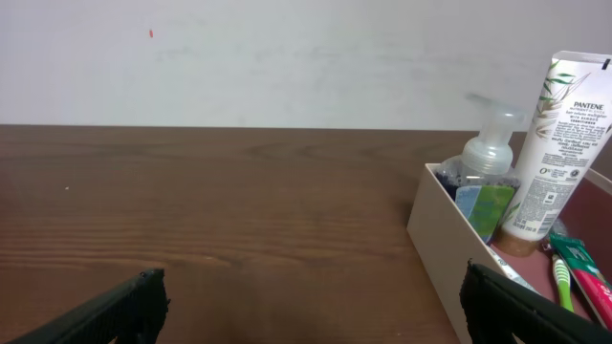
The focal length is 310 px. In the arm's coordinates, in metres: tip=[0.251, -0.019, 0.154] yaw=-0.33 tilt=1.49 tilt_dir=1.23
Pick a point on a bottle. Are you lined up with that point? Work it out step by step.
Bottle: pixel (476, 177)
Going straight down, the gripper lands: below the image
Offset right in the image ≈ 0.163 m
Offset up in the image ≈ 0.183 m
Image right, in the arm's axes = (cos(yaw), sin(yaw)) = (cos(-0.33), sin(-0.33)) = (0.946, -0.324)
Image up, in the arm's axes = (-sin(yaw), cos(yaw)) = (0.324, 0.946)
Move = offset right × image right + offset up × image up = 0.163 × (0.946, -0.324) + 0.183 × (0.324, 0.946) = (0.213, 0.120) m
Target = tip + move = (0.251, -0.019) + (0.213, 0.120) = (0.464, 0.101) m
Distance to move = √(0.213² + 0.120²) = 0.244 m
Lined up (within 0.02 m)? 0.244 ≥ 0.02, so no
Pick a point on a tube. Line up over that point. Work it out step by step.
Tube: pixel (568, 134)
Going straight down, the gripper lands: below the image
Offset right in the image ≈ 0.235 m
Offset up in the image ≈ 0.189 m
Image right, in the arm's axes = (cos(yaw), sin(yaw)) = (cos(-0.33), sin(-0.33)) = (0.946, -0.324)
Image up, in the arm's axes = (-sin(yaw), cos(yaw)) = (0.324, 0.946)
Move = offset right × image right + offset up × image up = 0.235 × (0.946, -0.324) + 0.189 × (0.324, 0.946) = (0.284, 0.103) m
Target = tip + move = (0.251, -0.019) + (0.284, 0.103) = (0.535, 0.084) m
Distance to move = √(0.284² + 0.103²) = 0.302 m
Lined up before moving (within 0.02 m)? 0.302 ≥ 0.02, so no
